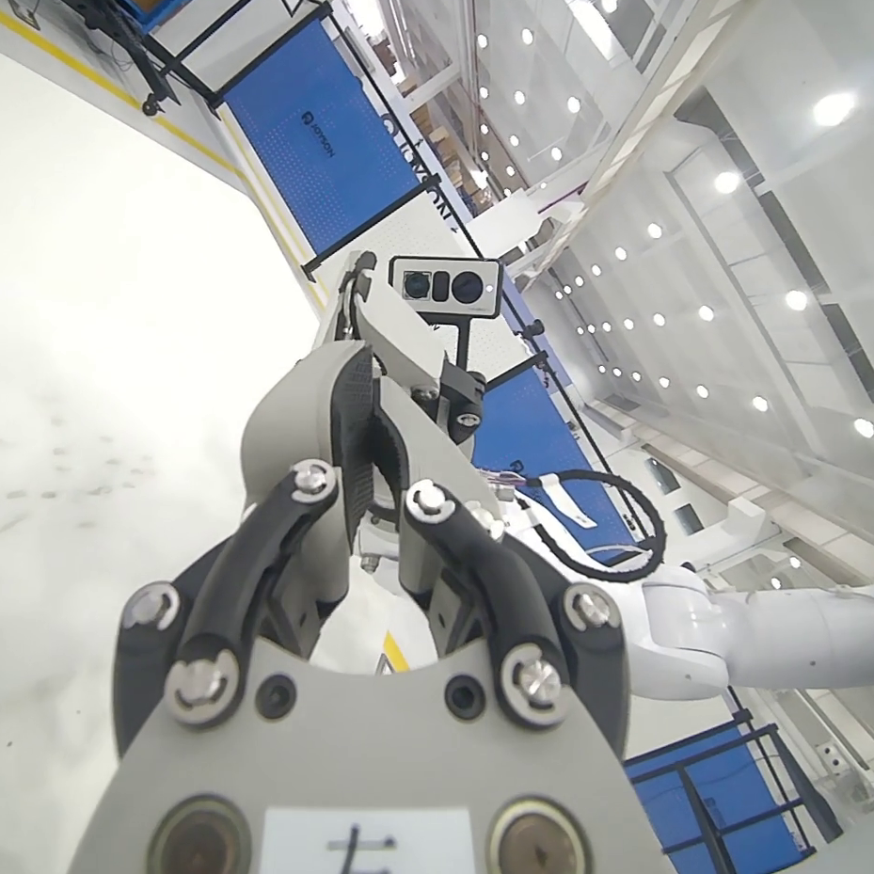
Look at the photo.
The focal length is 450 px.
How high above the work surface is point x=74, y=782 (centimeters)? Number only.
0.0

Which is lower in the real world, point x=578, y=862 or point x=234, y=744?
point x=234, y=744

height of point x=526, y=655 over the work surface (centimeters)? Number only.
19.4

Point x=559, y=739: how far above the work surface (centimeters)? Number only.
19.4

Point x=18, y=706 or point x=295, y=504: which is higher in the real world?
point x=295, y=504

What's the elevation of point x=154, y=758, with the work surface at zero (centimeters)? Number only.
15.0

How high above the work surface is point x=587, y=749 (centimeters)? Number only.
19.7

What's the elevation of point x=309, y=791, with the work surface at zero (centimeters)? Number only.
16.7

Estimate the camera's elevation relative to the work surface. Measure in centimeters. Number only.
20.8

